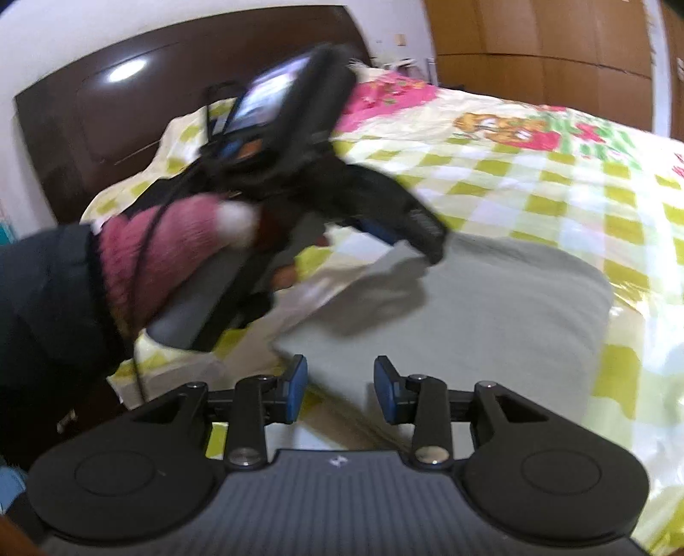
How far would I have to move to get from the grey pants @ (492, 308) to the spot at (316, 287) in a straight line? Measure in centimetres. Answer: Roughly 16.3 centimetres.
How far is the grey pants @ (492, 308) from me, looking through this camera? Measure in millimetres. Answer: Estimated at 213 millimetres.
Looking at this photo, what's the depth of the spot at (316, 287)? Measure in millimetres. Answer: The spot at (316, 287) sits about 305 millimetres away.
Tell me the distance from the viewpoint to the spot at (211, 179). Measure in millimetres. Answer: Maybe 172 millimetres.
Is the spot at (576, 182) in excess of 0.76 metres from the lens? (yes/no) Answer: No
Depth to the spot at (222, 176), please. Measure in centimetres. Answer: Looks like 16.4 centimetres.
